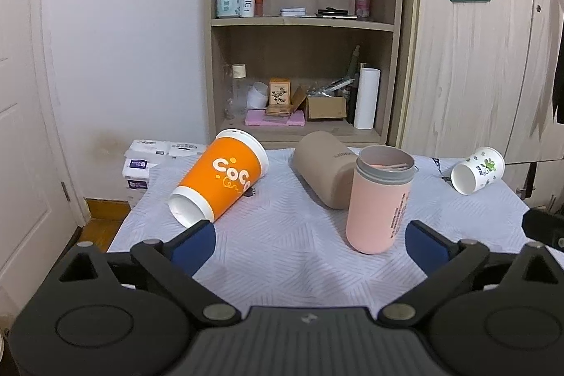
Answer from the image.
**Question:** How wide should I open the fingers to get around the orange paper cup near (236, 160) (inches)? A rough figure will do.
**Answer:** 3 in.

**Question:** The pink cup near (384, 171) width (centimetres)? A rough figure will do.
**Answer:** 6 cm.

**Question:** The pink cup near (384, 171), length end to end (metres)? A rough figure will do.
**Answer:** 0.12 m.

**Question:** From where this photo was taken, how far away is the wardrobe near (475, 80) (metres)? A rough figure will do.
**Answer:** 0.72 m.

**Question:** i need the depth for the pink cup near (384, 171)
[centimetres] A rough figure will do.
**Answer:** 28 cm.

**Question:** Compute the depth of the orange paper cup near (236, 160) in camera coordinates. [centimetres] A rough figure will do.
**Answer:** 38 cm.

